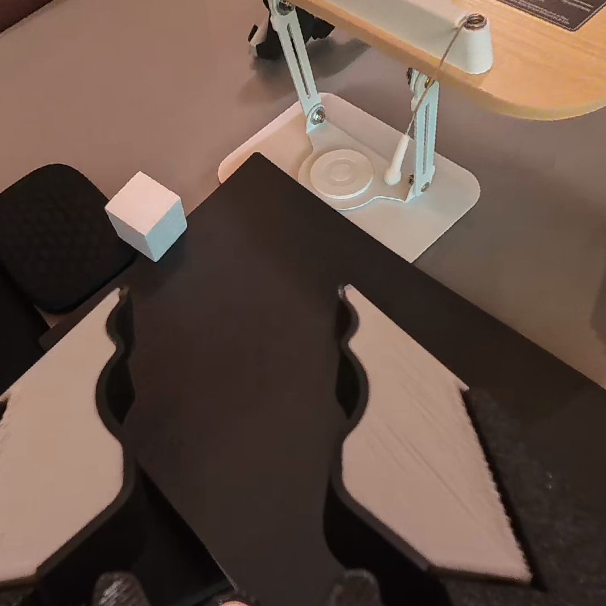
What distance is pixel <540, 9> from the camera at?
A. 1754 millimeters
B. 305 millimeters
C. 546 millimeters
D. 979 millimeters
B. 305 millimeters
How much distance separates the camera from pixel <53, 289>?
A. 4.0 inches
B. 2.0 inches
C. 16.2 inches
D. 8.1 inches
C. 16.2 inches
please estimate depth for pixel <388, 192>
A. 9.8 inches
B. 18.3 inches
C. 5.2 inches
B. 18.3 inches
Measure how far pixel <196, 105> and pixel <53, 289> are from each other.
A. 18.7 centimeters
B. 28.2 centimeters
B. 28.2 centimeters
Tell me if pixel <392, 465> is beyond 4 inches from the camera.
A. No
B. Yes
A. No
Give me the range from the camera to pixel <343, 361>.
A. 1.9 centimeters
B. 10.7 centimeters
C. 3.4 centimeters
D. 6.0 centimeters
B. 10.7 centimeters
